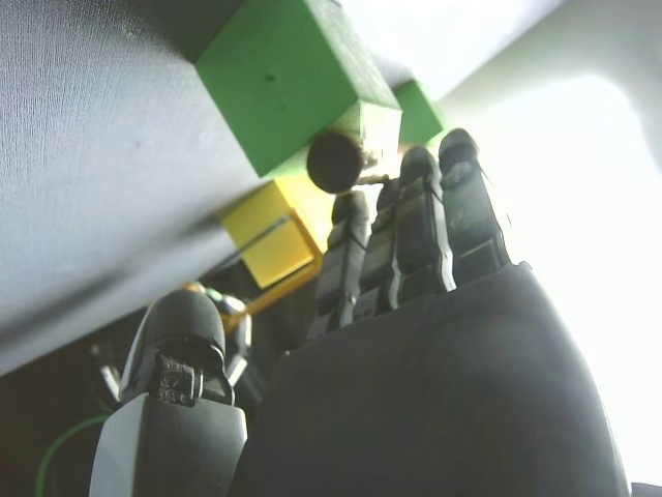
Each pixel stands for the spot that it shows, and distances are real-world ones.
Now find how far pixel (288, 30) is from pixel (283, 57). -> Approximately 10mm
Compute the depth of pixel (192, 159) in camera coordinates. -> Approximately 249mm
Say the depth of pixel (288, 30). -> Approximately 137mm
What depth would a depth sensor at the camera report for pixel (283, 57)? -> Approximately 141mm
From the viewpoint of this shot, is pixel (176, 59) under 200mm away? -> Yes
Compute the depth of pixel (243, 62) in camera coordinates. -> Approximately 149mm
